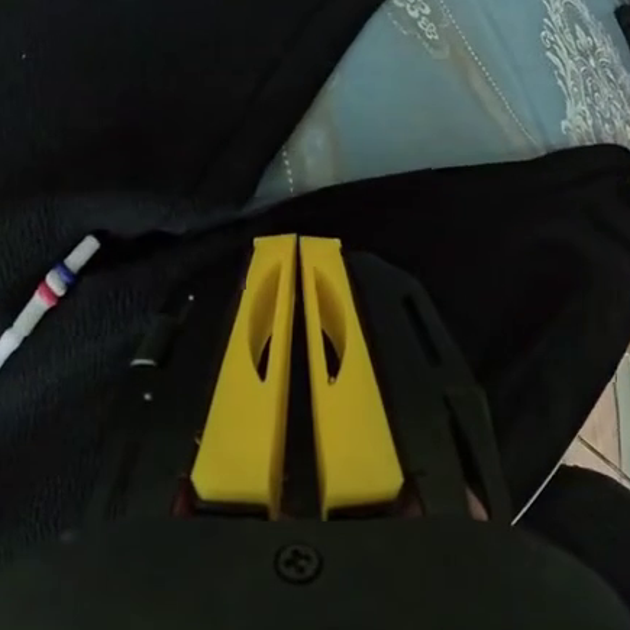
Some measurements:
How much distance separates the camera from the surface at (394, 199) (cm)? Answer in JSON.
Answer: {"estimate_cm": 28.2}
What is the Euclidean distance between the surface at (394, 199) and the surface at (310, 29) (cm)? Answer in JSON.
Answer: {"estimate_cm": 14.3}
For this photo, is the surface at (310, 29) or the surface at (443, 38) closer to the camera? Answer in JSON.
Answer: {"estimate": "surface at (310, 29)"}
Could you check which is nearer to the camera, the surface at (412, 34) or the surface at (270, 63)? Answer in JSON.
Answer: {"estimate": "surface at (270, 63)"}
Tell me how far into the scene the surface at (199, 142) sits, measured from the camera. Answer in cm. Answer in JSON.
Answer: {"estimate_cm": 21.7}
Estimate depth: the surface at (270, 12). Answer in cm. Answer in JSON.
Answer: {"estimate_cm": 23.2}
Distance from the surface at (270, 12) to the surface at (270, 63) (cm)? Answer in JSON.
Answer: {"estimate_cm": 4.2}
